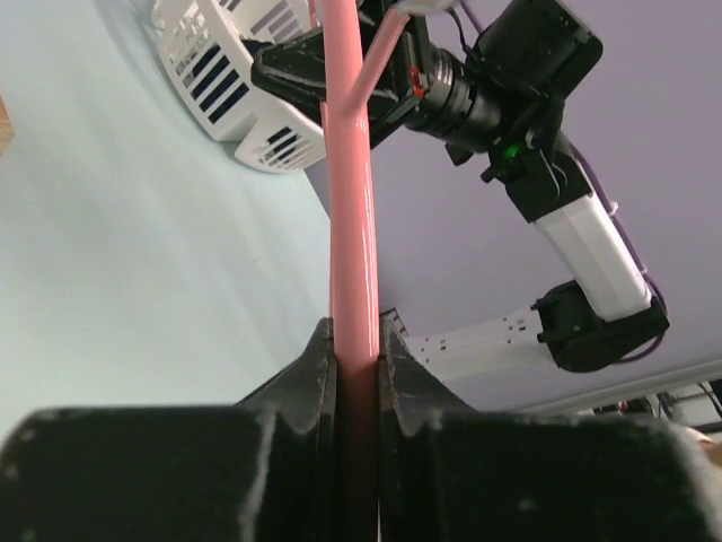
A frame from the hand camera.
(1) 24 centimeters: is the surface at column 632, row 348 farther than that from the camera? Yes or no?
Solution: yes
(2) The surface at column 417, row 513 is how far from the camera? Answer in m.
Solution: Roughly 0.037 meters from the viewpoint.
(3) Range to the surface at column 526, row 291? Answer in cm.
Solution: Close to 84.5 centimeters.
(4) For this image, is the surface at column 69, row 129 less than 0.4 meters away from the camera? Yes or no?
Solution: no
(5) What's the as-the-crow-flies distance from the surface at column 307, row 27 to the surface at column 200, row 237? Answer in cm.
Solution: Straight line: 52.3 centimeters.
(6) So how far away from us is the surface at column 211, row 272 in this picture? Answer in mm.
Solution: Close to 611 millimeters.
